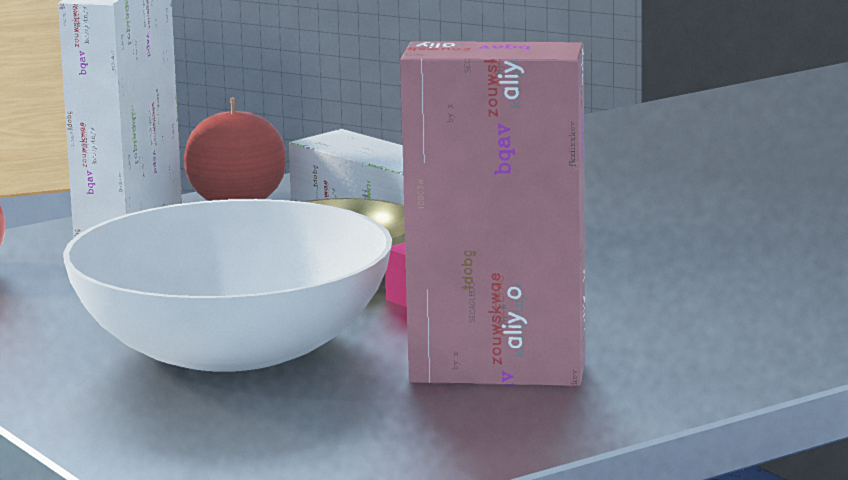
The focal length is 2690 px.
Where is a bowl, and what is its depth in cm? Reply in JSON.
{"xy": [228, 266], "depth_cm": 151.8}
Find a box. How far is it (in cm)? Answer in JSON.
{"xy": [119, 107], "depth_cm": 159.7}
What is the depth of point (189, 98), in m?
4.660
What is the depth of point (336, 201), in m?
1.636
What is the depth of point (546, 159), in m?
1.353
